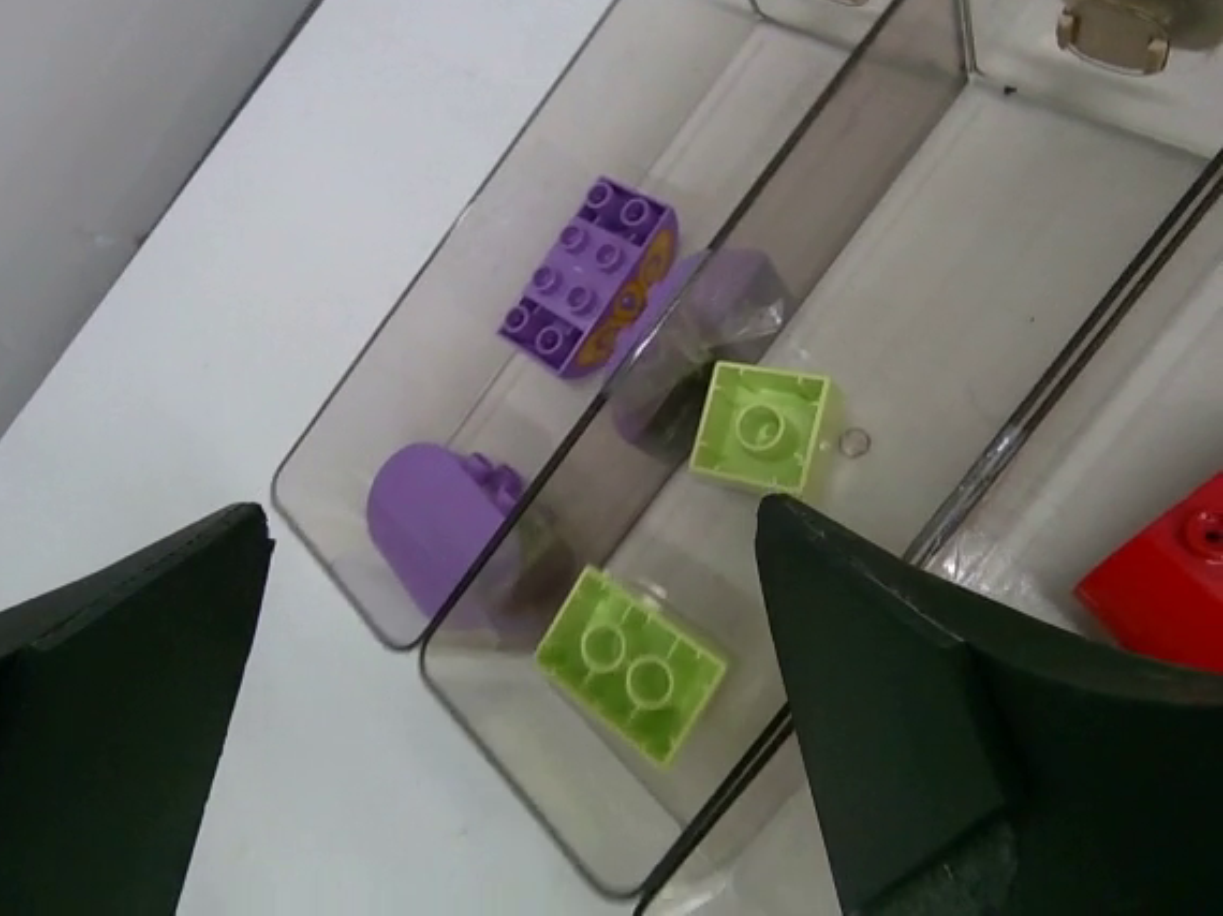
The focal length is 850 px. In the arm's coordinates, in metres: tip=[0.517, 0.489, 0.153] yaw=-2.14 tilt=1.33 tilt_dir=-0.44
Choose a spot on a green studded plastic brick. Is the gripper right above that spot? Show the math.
Green studded plastic brick: pixel (610, 648)
Going straight down, the gripper lands at: (703, 616)
Error right in the picture ≈ -0.021 m
Error up in the picture ≈ -0.010 m
Picture right, in the arm's axes = (cos(yaw), sin(yaw)) = (cos(-2.14), sin(-2.14)) = (-0.539, -0.842)
Picture up, in the arm's axes = (-sin(yaw), cos(yaw)) = (0.842, -0.539)
Move = error right × picture right + error up × picture up = -0.021 × (-0.539, -0.842) + (-0.010) × (0.842, -0.539) = (0.003, 0.023) m
New position = tip + move = (0.517, 0.489) + (0.003, 0.023) = (0.520, 0.512) m
Length of the move = √(0.003² + 0.023²) = 0.023 m
Lined up (within 0.02 m)? 0.023 ≥ 0.02, so no
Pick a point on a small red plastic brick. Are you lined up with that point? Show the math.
Small red plastic brick: pixel (1153, 593)
Going straight down, the gripper lands at: (703, 616)
Error right in the picture ≈ 0.101 m
Error up in the picture ≈ -0.011 m (as if seen from straight overhead; perspective puts the point's pixel above the landing spot)
Picture right, in the arm's axes = (cos(yaw), sin(yaw)) = (cos(-2.14), sin(-2.14)) = (-0.539, -0.842)
Picture up, in the arm's axes = (-sin(yaw), cos(yaw)) = (0.842, -0.539)
Move = error right × picture right + error up × picture up = 0.101 × (-0.539, -0.842) + (-0.011) × (0.842, -0.539) = (-0.064, -0.079) m
New position = tip + move = (0.517, 0.489) + (-0.064, -0.079) = (0.453, 0.410) m
Length of the move = √((-0.064)² + (-0.079)²) = 0.102 m
Lined up (within 0.02 m)? 0.102 ≥ 0.02, so no
